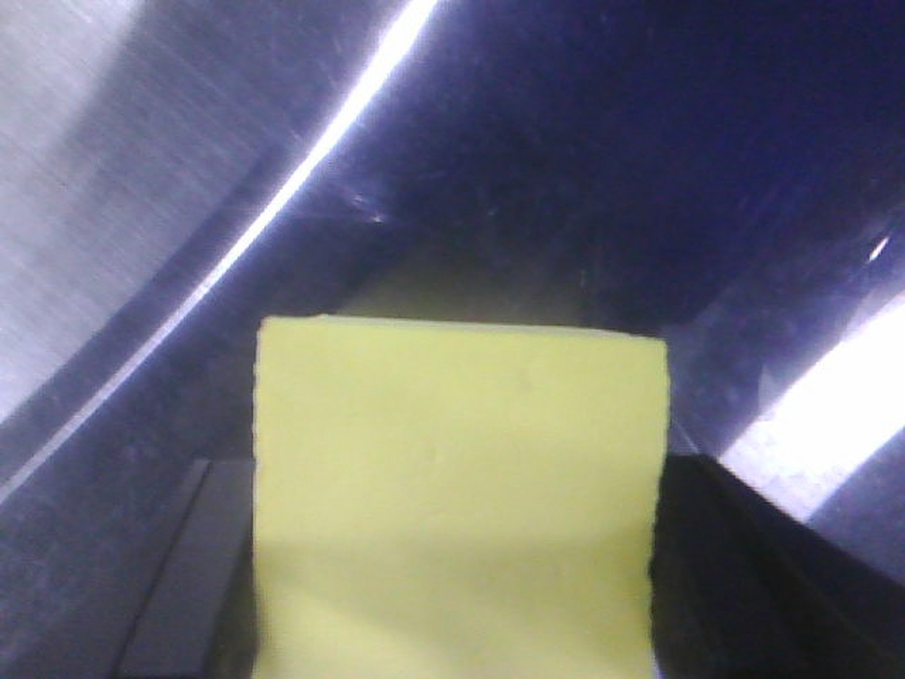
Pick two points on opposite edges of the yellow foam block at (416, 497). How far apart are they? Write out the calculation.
Actual span ≈ 5.3 cm
Endpoints: (253, 497), (656, 499)
Span in the image = √((656 − 253)² + (499 − 497)²) = 403 px
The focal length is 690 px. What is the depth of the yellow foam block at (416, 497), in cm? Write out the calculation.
Distance = focal length × actual span ÷ span in the image = 690 × 5.3 ÷ 403 = 9.1 cm
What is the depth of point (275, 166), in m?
0.163
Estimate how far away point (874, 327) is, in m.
0.170
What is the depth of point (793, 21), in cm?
16.6
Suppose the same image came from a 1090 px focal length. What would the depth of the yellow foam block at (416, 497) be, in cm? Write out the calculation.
Distance = focal length × actual span ÷ span in the image = 1090 × 5.3 ÷ 403 = 14.3 cm
